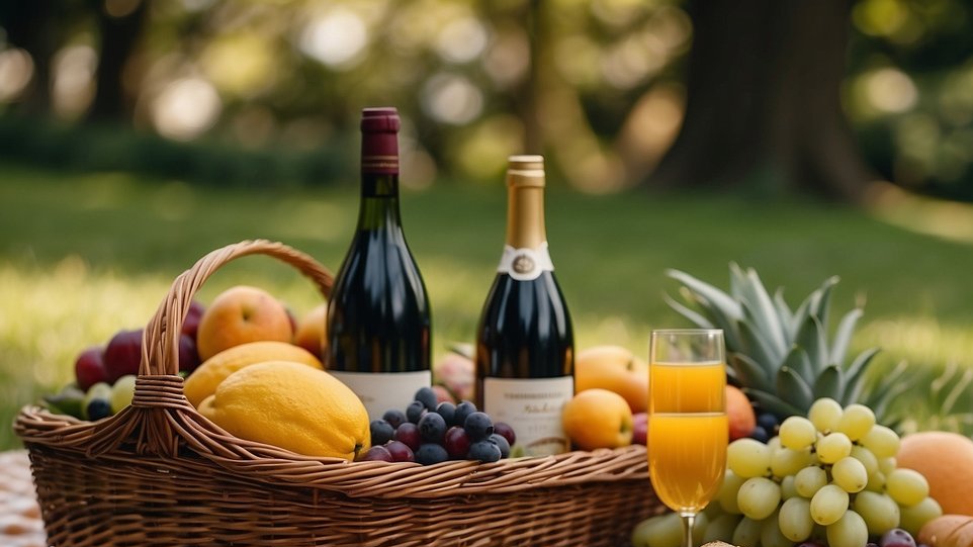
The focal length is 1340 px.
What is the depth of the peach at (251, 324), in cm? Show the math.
Endpoints: (196, 340), (293, 320)
True size ≈ 21.5 cm
Size in pixels = √((293 − 196)² + (340 − 320)²) = 99 px
Distance from the camera = focal length × true size ÷ size in pixels = 1340 × 21.5 ÷ 99 = 291.0 cm
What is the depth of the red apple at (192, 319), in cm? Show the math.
Endpoints: (198, 301), (187, 335)
True size ≈ 8.3 cm
Size in pixels = √((198 − 187)² + (335 − 301)²) = 36 px
Distance from the camera = focal length × true size ÷ size in pixels = 1340 × 8.3 ÷ 36 = 308.9 cm
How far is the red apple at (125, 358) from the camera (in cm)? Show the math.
Endpoints: (122, 329), (122, 376)
True size ≈ 10.5 cm
Size in pixels = 376 − 329 = 47 px
Distance from the camera = focal length × true size ÷ size in pixels = 1340 × 10.5 ÷ 47 = 299.4 cm
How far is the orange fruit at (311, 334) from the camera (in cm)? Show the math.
Endpoints: (322, 303), (319, 358)
True size ≈ 12.3 cm
Size in pixels = √((322 − 319)² + (358 − 303)²) = 55 px
Distance from the camera = focal length × true size ÷ size in pixels = 1340 × 12.3 ÷ 55 = 299.7 cm
